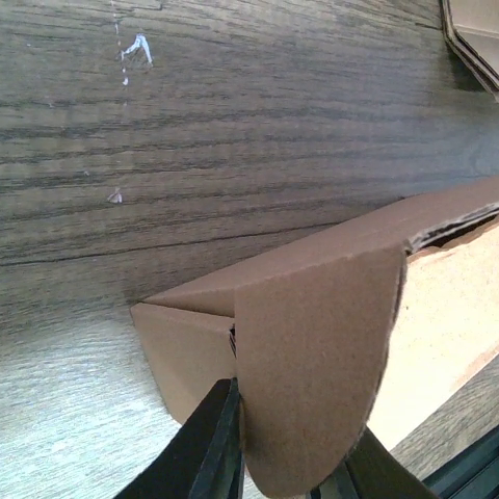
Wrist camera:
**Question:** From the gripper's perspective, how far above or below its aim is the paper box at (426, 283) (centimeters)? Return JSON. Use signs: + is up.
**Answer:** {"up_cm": 1.3}

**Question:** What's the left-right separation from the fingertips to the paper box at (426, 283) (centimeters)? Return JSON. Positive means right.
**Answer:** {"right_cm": 4.5}

